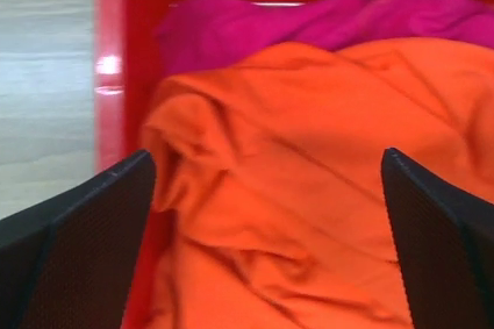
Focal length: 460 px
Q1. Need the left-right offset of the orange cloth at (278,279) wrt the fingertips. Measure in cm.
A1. 0.3 cm right.

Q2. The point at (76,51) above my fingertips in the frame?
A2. Yes.

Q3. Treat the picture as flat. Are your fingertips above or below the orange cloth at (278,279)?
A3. Above.

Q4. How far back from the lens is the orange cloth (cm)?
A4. 24.3 cm.

